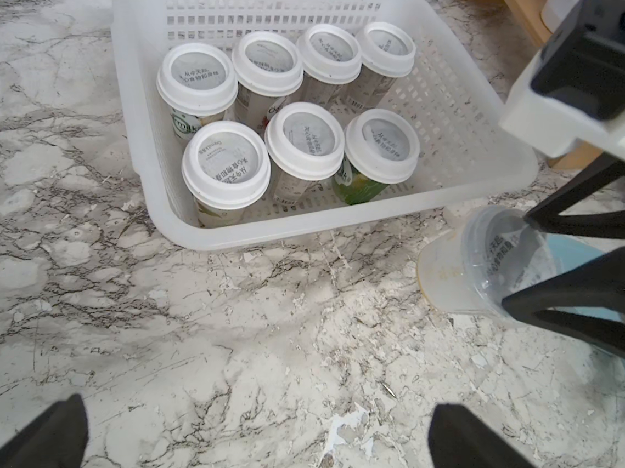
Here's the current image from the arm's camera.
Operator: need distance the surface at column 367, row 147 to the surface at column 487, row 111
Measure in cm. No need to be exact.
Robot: around 14 centimeters
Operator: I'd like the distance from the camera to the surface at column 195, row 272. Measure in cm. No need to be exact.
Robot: around 32 centimeters
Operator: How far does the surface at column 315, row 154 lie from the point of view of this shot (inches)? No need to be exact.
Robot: around 12 inches
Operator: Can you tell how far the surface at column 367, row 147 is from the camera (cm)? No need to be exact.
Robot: around 32 centimeters
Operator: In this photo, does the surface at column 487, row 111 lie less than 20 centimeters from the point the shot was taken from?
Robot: no
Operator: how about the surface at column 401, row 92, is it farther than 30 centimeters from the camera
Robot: yes
